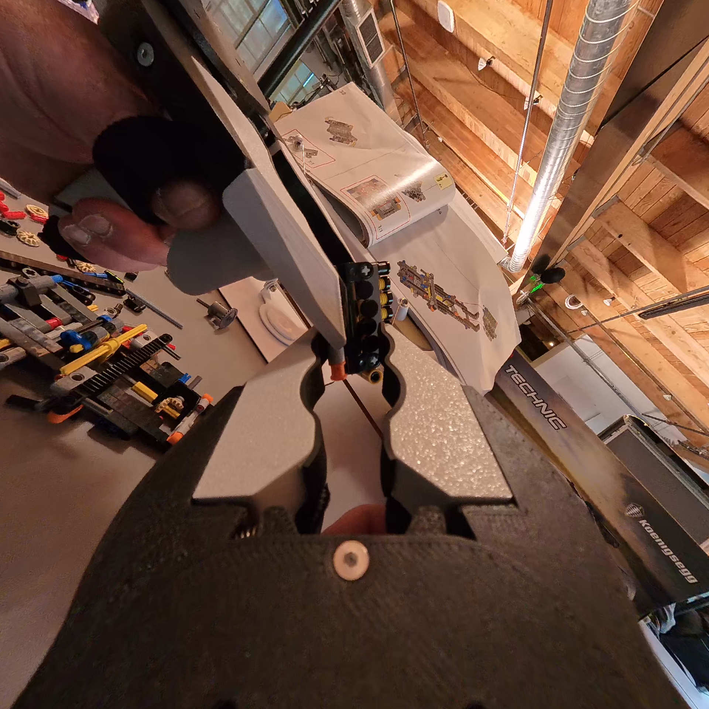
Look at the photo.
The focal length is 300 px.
The distance between the camera and point [384, 342] comes out to 12.4 centimetres.
The z-distance from the camera to point [463, 31] is 336.4 centimetres.
Seen from the camera, point [550, 450] lies at a depth of 43.7 centimetres.
The scene depth at point [154, 187] is 10.2 centimetres.
The vector from point [421, 314] to point [463, 31] has a length of 482.1 centimetres.
Point [509, 125] appears at a camera distance of 412.4 centimetres.
From the look of it, point [421, 314] is 37.4 centimetres from the camera.
